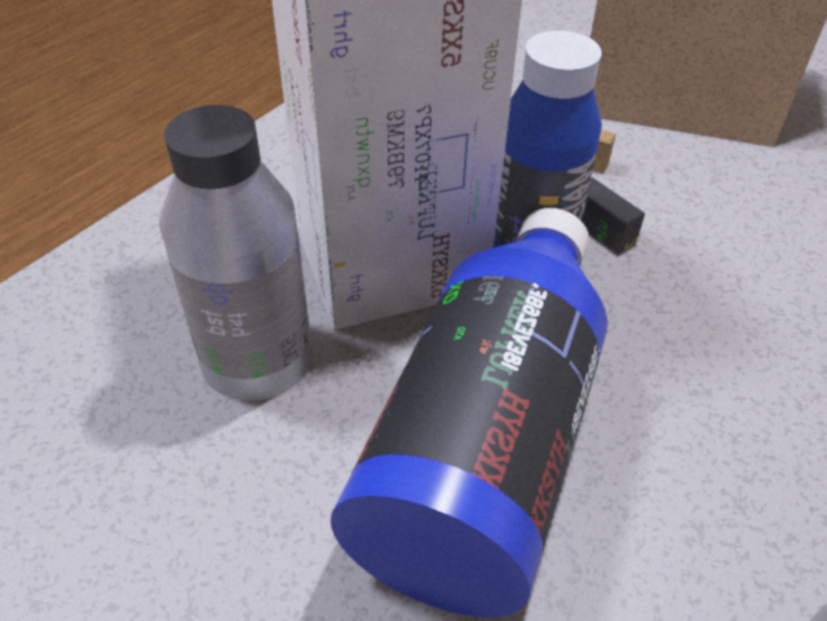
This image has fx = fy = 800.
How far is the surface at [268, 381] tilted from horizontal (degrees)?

89 deg

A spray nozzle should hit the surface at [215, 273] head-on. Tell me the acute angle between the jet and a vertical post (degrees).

90 deg

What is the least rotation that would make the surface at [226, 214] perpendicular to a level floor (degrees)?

26 deg

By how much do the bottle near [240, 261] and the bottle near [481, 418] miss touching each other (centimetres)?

4.9 centimetres

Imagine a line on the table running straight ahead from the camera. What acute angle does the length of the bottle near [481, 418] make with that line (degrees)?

20 deg

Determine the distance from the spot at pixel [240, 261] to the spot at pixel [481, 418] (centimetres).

10.0 centimetres

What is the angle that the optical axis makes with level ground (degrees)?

47 deg

